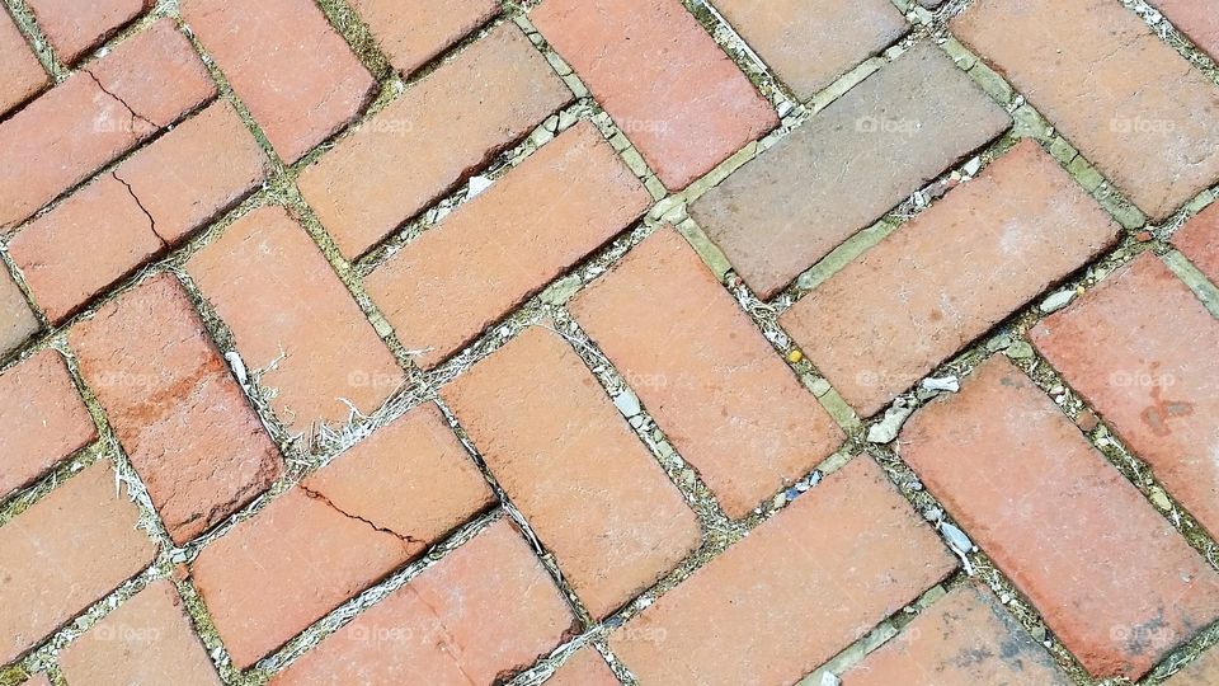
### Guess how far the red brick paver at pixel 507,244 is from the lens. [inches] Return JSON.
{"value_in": 41}

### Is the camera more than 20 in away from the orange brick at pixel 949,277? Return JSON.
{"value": true}

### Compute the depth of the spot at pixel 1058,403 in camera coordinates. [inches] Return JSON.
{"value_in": 38}

